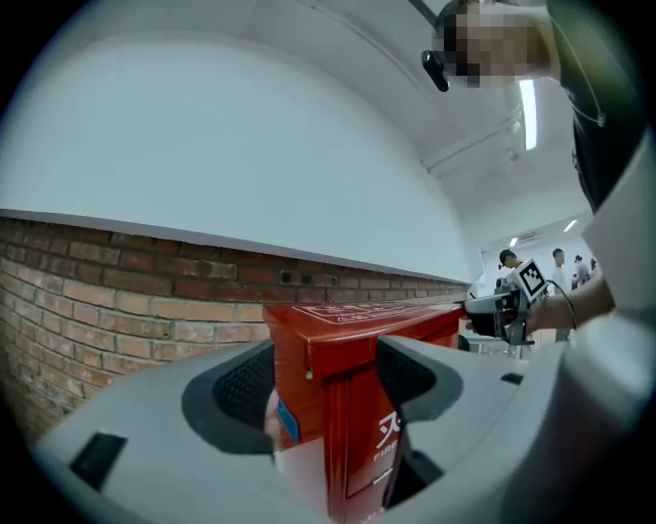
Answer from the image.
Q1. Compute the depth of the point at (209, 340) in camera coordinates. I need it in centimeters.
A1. 33.7

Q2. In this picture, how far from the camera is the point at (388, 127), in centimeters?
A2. 117.8

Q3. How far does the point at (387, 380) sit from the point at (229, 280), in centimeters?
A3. 45.9

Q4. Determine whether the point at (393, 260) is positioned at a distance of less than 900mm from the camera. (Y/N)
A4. Y

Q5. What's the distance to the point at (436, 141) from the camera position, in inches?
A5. 58.0

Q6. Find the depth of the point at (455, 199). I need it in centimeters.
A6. 256.7

